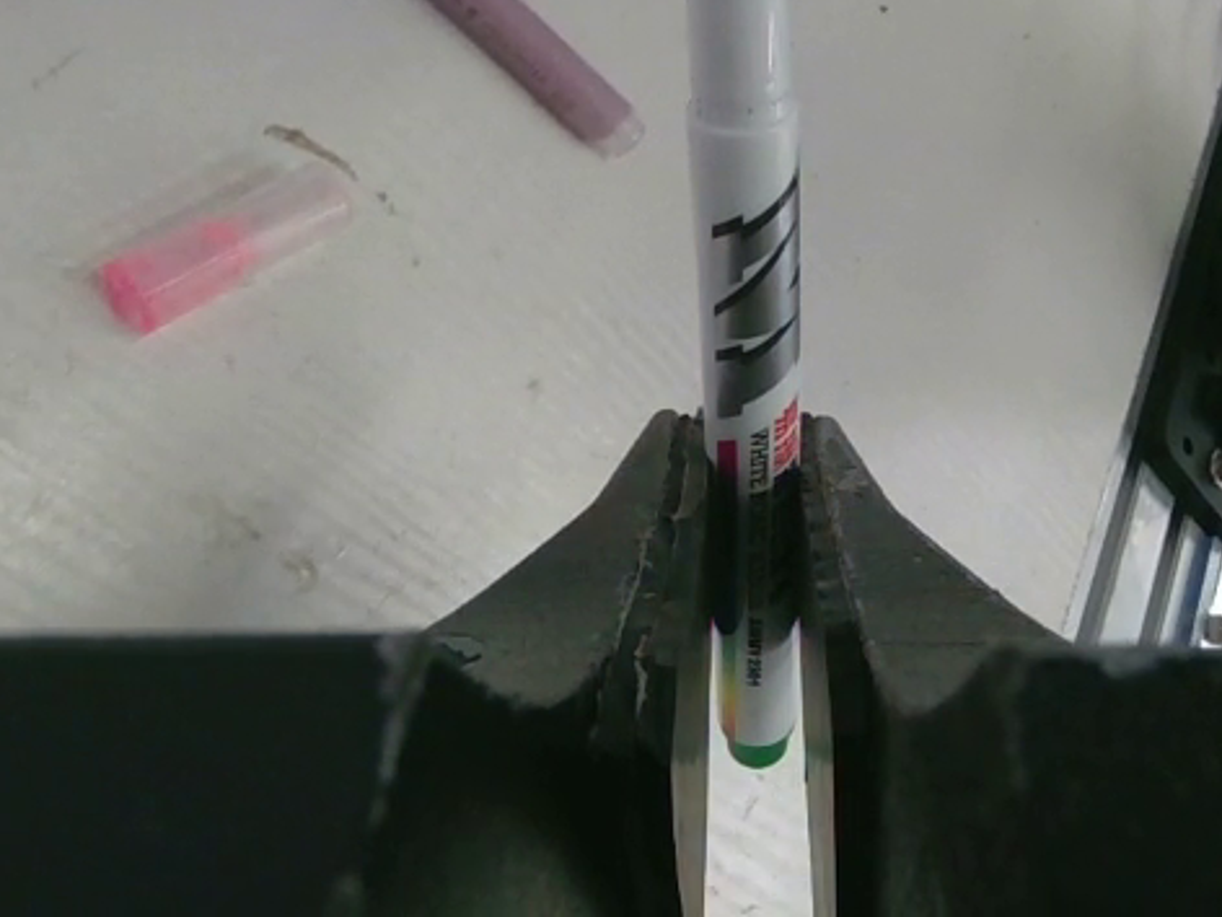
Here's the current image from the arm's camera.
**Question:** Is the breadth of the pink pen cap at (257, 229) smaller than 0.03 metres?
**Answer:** Yes

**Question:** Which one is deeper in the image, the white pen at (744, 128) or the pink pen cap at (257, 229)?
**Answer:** Probably the pink pen cap.

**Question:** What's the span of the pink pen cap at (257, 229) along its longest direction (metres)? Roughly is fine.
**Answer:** Estimated 0.04 metres.

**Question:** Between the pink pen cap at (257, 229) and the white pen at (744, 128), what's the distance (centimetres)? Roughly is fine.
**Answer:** Just about 12 centimetres.

